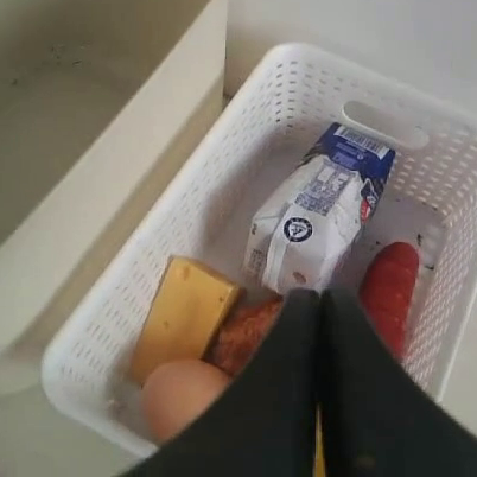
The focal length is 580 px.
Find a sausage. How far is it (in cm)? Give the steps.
Position in the image: (386, 290)
Edge pixels: (360, 293), (409, 303)
Apparent span = √((409 − 360)² + (303 − 293)²) = 50 px
Real span ≈ 2.7 cm
Depth = focal length × real span / apparent span = 580 × 2.7 / 50 = 31.3 cm
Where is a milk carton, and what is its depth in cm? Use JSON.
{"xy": [307, 227], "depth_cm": 28.4}
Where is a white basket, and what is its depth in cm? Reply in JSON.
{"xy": [450, 185], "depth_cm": 34.8}
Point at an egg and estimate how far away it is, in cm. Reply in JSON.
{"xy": [180, 388], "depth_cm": 26.4}
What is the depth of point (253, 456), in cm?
6.4
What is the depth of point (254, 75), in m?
0.31
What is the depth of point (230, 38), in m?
0.36
